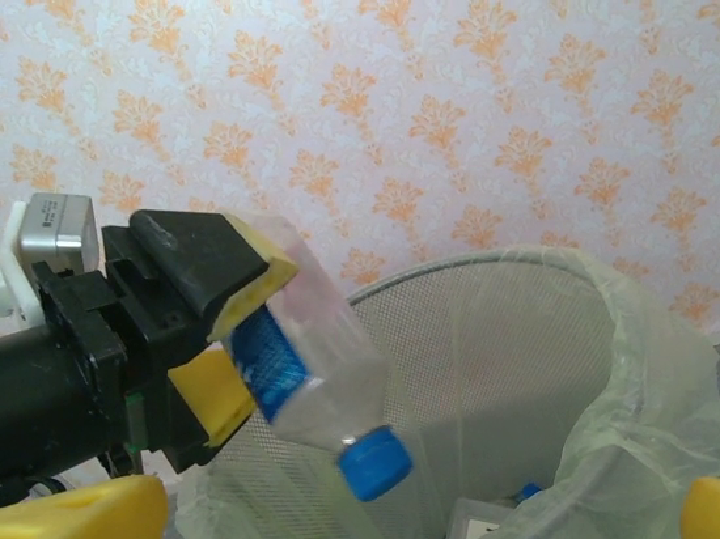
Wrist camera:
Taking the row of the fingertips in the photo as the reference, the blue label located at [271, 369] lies above it.
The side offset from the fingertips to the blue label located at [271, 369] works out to 3 inches left.
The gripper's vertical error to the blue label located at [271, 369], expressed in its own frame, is 2 inches down.
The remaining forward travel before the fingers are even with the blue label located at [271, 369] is 5 inches.
